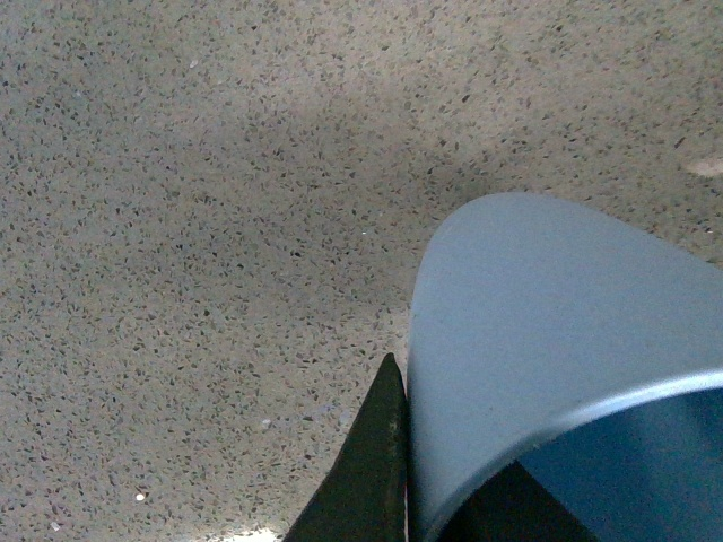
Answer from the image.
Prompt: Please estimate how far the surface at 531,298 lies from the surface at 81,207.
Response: 8.0 in or so.

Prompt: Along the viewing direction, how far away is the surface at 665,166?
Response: Close to 7.4 in.

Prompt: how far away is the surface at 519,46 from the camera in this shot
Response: 7.5 in.

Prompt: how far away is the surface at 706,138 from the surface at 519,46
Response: The distance is about 3.4 in.

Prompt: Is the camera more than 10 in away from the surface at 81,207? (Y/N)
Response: N

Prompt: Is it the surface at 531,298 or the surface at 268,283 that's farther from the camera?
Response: The surface at 268,283 lies farther out.

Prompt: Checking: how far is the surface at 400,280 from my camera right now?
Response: 7.7 in, roughly.

